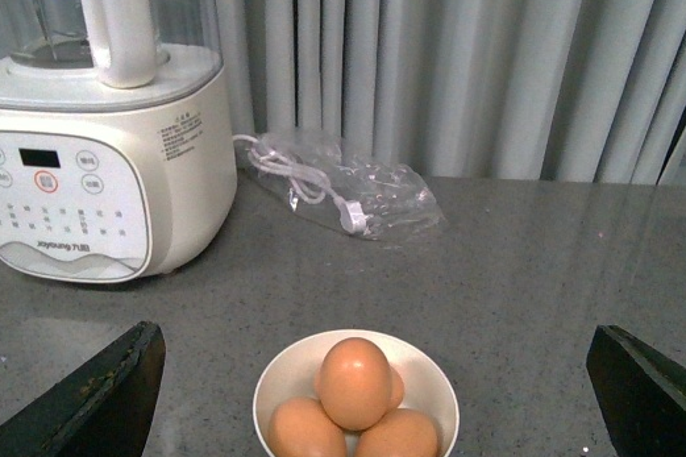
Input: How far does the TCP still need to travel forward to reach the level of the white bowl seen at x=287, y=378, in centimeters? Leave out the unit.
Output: 16.5
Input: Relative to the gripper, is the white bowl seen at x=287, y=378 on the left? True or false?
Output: True.
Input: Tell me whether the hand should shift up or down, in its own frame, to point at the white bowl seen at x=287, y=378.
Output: down
